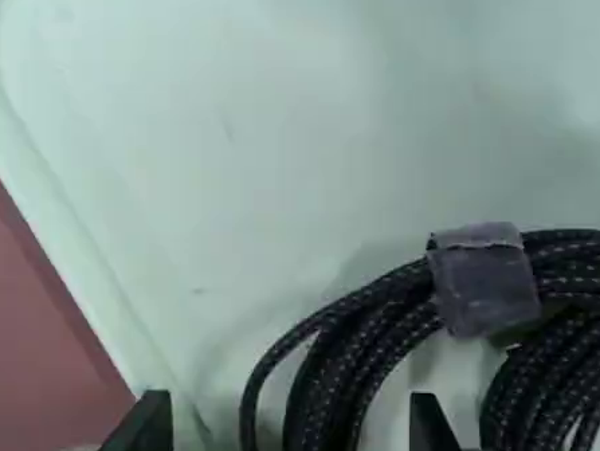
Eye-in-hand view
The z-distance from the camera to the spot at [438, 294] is 14 cm.
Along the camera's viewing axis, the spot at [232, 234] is 16 cm out.
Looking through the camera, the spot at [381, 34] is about 16 cm away.
